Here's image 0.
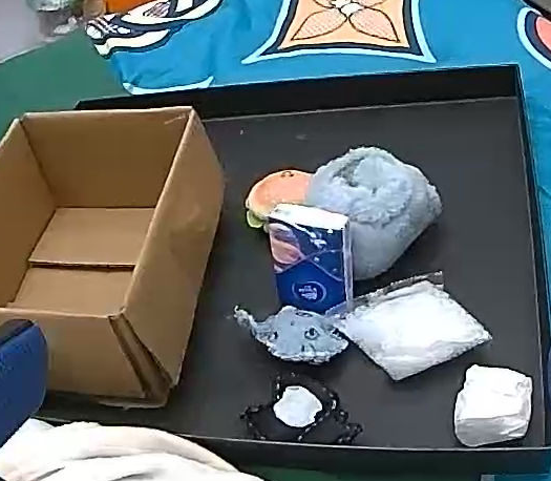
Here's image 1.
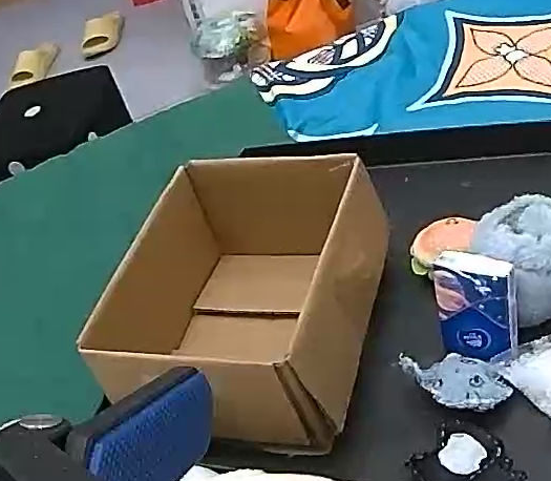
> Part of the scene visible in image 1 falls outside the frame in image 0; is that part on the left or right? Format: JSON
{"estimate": "left"}
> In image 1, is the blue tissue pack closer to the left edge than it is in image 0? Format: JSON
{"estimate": "no"}
